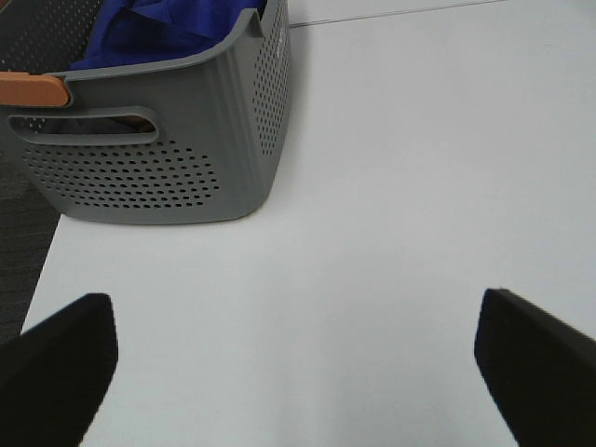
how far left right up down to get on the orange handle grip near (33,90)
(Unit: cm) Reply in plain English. Slide 17.9 cm to the left and 3.1 cm up.
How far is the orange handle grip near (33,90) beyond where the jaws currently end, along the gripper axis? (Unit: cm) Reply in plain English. About 23.0 cm.
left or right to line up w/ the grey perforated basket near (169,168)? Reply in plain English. It's left for the grey perforated basket near (169,168).
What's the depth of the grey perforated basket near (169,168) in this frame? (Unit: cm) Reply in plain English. That's 39.5 cm.
